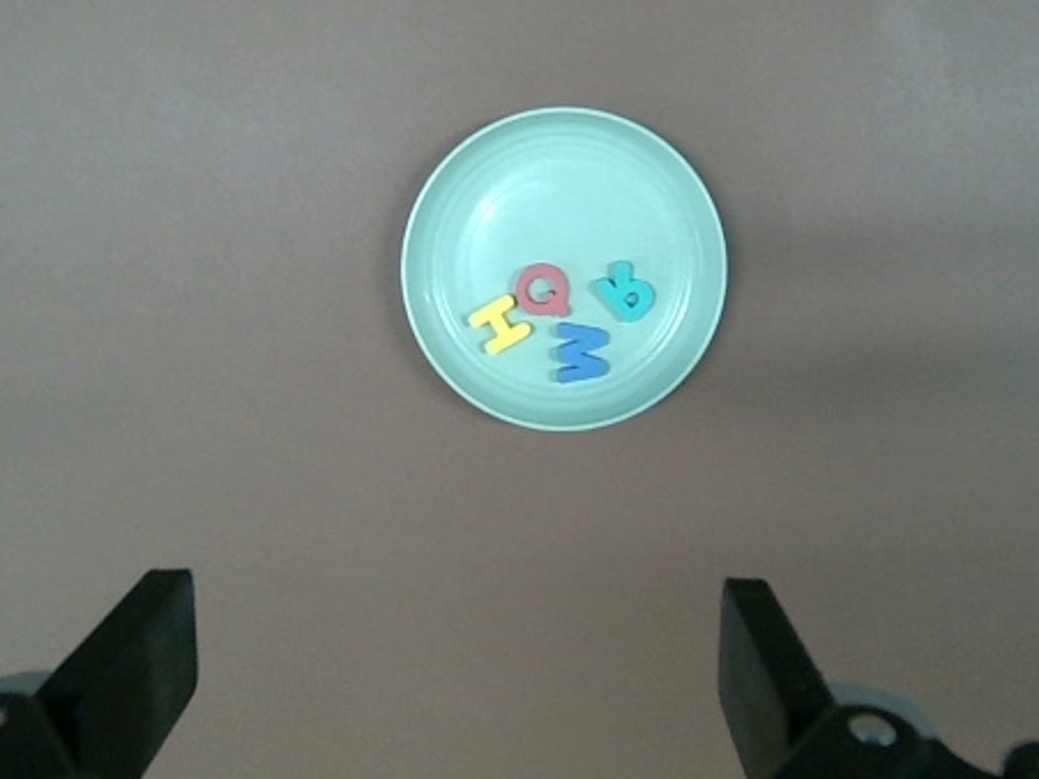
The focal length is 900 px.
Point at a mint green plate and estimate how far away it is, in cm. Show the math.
Position in the image: (556, 194)
Endpoints: (449, 154), (678, 384)
Size in pixels = √((678 - 449)² + (384 - 154)²) = 325 px
Actual size ≈ 20.0 cm
Distance from the camera = focal length × actual size / size in pixels = 900 × 20.0 / 325 = 55.4 cm
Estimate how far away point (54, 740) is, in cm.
10.1
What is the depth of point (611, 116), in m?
0.54
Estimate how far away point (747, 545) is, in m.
0.59
